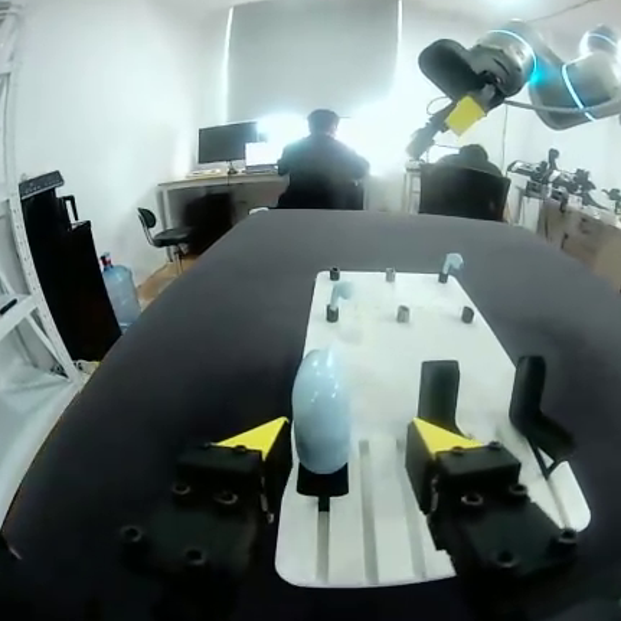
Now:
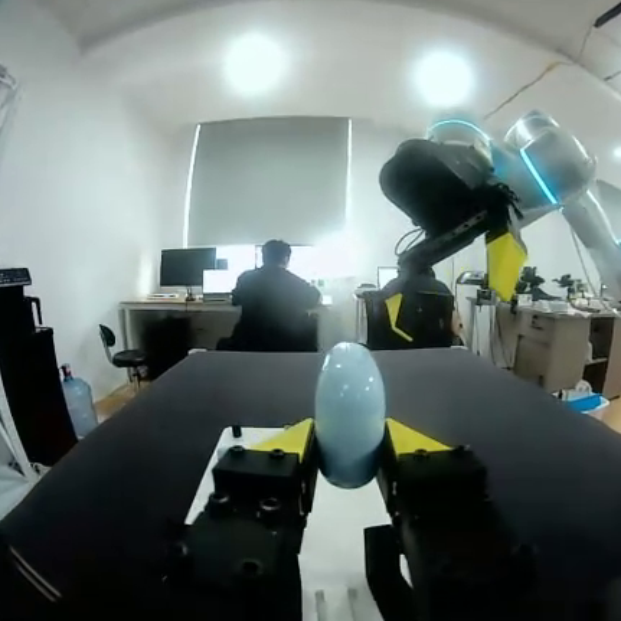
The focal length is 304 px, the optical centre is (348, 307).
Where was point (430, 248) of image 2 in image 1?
moved
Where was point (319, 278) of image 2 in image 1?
[366, 150]
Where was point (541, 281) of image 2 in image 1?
[592, 187]
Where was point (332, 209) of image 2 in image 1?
[380, 82]
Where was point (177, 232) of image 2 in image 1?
[215, 110]
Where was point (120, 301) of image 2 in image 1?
[157, 184]
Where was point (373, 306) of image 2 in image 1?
[425, 178]
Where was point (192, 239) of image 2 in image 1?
[231, 115]
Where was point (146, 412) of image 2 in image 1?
[219, 267]
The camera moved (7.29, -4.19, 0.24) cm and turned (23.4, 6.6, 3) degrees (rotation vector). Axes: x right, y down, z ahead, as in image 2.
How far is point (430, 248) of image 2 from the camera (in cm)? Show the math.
In image 1: it moved, so can't triangulate
Depth ≈ 27.4 cm
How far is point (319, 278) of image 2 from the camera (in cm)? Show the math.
In image 1: (366, 150)
Lens distortion: too large to triangulate
Depth ≈ 257.0 cm
